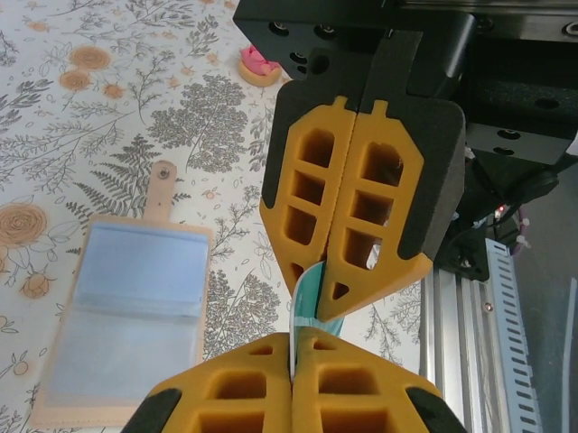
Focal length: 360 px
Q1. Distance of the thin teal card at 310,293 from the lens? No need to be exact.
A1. about 10 cm

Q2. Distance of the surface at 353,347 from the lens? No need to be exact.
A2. about 8 cm

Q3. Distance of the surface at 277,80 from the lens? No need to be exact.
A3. about 48 cm

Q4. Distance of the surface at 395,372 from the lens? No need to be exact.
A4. about 7 cm

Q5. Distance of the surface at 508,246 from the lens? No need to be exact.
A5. about 46 cm

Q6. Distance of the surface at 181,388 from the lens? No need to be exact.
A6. about 6 cm

